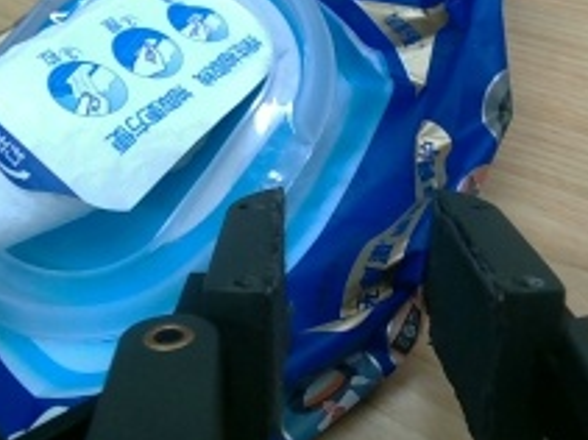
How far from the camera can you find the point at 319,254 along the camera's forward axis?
9.9 centimetres

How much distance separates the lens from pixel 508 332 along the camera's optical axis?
0.231 feet

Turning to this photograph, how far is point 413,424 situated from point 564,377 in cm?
5.1

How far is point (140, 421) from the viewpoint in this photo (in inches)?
2.21

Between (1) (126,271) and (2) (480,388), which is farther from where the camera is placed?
(1) (126,271)

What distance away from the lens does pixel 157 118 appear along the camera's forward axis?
11.9 centimetres

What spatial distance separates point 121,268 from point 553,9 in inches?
5.33

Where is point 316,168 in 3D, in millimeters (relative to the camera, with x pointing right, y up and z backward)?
(4, 10, -113)

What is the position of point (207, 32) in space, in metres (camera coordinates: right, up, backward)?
(-0.017, 0.037, -0.118)

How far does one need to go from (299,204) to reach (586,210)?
67 mm

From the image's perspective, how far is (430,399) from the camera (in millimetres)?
114

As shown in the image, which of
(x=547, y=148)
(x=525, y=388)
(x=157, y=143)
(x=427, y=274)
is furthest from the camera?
(x=547, y=148)

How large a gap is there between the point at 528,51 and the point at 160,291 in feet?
0.379

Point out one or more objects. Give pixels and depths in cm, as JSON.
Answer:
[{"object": "wrapper", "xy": [374, 288], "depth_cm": 9.8}]

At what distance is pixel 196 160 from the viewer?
0.111 m

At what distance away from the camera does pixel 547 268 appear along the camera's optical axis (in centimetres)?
7.4

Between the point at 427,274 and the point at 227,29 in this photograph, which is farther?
the point at 227,29

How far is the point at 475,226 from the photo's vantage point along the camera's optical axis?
0.279ft
